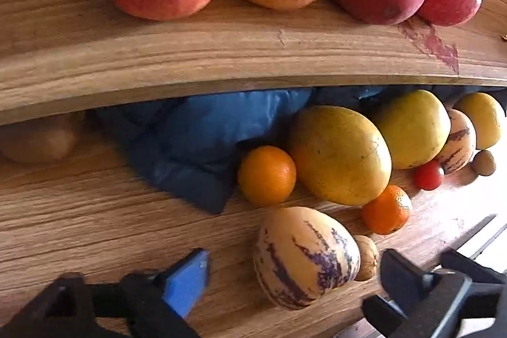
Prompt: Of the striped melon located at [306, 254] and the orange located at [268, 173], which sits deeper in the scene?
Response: The orange lies farther out.

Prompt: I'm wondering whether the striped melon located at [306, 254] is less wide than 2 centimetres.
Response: No

